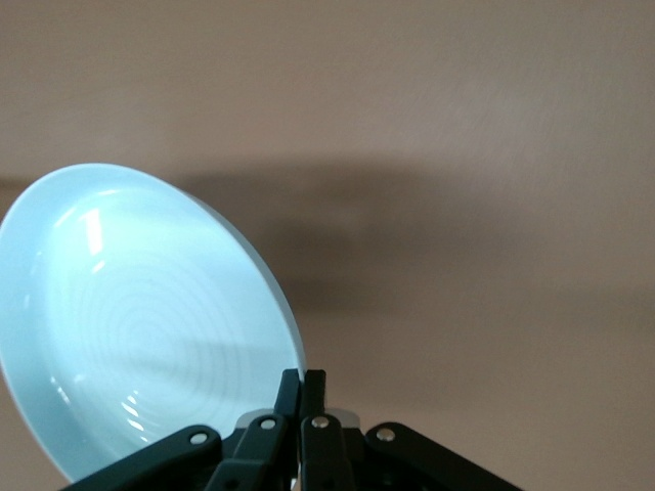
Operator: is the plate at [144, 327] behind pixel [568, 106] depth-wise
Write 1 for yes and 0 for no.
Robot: 0
